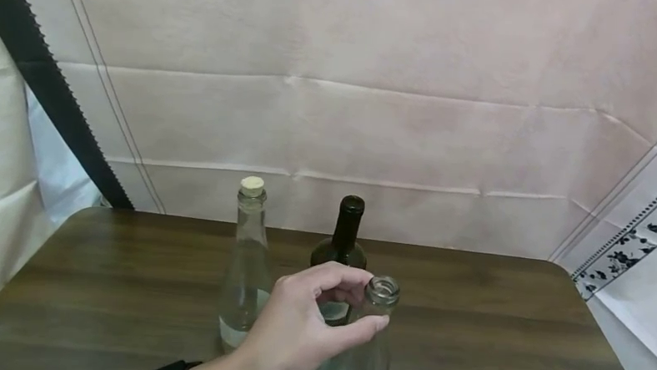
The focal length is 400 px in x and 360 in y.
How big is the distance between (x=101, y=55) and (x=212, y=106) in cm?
14.9

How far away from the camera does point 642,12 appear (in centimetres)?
49.3

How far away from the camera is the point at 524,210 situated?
73.3 cm

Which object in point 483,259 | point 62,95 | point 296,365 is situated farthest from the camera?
point 483,259

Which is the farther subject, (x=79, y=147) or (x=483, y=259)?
(x=483, y=259)

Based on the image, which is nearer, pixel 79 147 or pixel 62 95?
pixel 62 95

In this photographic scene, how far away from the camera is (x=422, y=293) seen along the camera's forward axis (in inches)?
28.14

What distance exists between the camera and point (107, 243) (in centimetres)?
73.1

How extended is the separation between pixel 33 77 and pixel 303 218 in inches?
18.55

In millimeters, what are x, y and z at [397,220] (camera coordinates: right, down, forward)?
(133, 75, 754)

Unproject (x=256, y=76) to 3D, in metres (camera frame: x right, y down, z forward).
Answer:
(-0.099, -0.166, 0.561)

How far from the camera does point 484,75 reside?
1.766ft

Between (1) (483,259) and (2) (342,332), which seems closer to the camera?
(2) (342,332)

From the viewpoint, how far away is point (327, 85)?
56.5 cm

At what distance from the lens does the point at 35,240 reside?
0.682 metres

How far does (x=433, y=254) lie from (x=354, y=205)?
42.9 centimetres

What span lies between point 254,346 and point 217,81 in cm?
40.7

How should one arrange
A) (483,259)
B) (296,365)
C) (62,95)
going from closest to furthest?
(296,365) < (62,95) < (483,259)

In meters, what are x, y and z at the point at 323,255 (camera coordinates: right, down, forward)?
(-0.006, 0.101, 0.508)

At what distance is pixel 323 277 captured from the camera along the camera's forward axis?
1.096ft

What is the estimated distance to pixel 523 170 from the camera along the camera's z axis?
66.4 centimetres

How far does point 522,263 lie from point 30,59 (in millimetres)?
927

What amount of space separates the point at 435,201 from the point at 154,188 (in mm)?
514
